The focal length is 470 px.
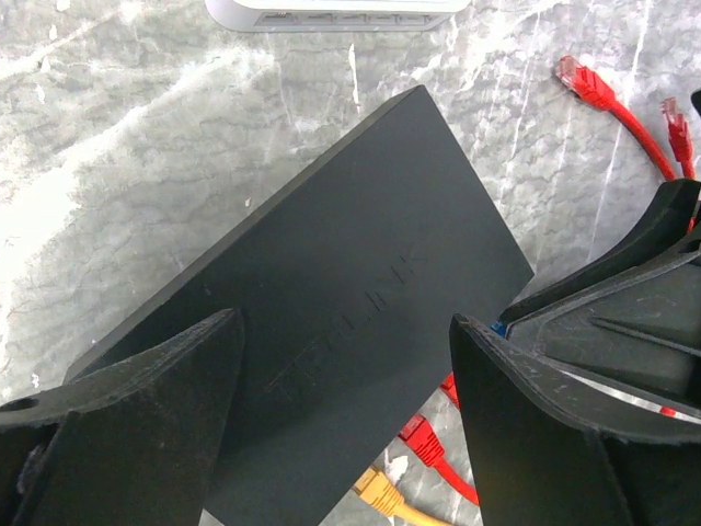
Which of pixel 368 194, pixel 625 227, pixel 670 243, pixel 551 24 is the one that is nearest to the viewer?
pixel 368 194

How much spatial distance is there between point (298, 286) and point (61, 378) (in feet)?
0.272

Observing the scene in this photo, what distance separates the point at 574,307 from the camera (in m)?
0.190

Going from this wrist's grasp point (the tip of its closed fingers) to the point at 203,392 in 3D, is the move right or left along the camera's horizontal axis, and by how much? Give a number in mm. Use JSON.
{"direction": "left", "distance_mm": 34}

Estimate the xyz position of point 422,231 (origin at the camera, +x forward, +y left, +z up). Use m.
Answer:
(0.183, -0.028, 0.012)

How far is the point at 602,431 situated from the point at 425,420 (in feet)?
0.540

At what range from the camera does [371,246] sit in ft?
0.568

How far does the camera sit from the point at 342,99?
193 millimetres

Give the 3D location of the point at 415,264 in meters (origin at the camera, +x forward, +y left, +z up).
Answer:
(0.182, -0.025, -0.001)

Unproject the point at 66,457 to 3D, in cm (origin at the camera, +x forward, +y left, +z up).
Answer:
(6.4, 3.8, -2.6)

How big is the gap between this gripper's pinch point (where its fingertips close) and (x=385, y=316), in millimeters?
32

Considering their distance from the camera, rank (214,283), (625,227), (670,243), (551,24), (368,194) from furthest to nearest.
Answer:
1. (625,227)
2. (551,24)
3. (670,243)
4. (368,194)
5. (214,283)

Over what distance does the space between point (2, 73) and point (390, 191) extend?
5.01 inches

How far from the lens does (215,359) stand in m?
0.125

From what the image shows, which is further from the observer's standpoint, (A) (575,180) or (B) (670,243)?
(A) (575,180)

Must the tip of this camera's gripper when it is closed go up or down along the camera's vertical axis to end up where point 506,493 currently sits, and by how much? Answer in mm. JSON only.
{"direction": "down", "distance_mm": 27}

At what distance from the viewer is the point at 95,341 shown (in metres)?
0.160

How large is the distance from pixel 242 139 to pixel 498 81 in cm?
13.0

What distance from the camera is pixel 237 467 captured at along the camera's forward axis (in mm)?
156

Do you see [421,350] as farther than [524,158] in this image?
No

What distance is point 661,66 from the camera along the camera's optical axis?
28.3 cm

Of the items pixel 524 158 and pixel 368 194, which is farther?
pixel 524 158

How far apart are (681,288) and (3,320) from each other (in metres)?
0.244

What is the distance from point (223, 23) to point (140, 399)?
0.139 m

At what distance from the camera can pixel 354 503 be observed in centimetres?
20.8

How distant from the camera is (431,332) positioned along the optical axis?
18.8 centimetres

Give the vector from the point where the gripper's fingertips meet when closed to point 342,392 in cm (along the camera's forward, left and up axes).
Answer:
(2.3, 0.1, -2.9)
